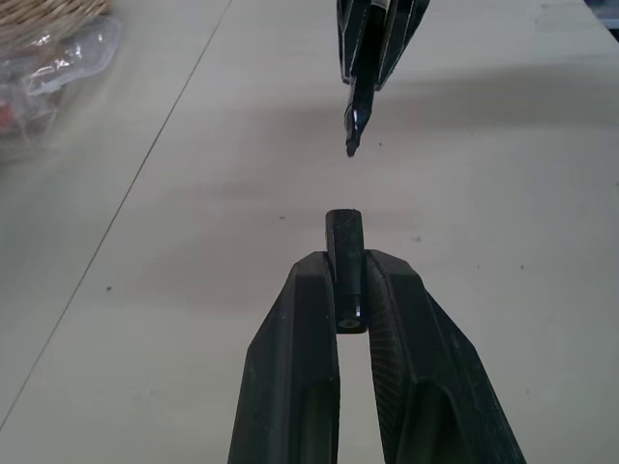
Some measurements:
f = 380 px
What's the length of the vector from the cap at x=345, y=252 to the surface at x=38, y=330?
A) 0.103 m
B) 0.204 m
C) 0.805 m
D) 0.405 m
B) 0.204 m
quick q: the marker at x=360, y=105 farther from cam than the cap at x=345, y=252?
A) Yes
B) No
A) Yes
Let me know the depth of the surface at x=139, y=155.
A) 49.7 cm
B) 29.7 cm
B) 29.7 cm
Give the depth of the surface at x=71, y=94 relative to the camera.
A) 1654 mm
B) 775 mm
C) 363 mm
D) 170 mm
C) 363 mm
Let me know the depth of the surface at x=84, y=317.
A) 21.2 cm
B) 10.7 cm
A) 21.2 cm
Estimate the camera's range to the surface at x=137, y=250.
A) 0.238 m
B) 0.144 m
A) 0.238 m
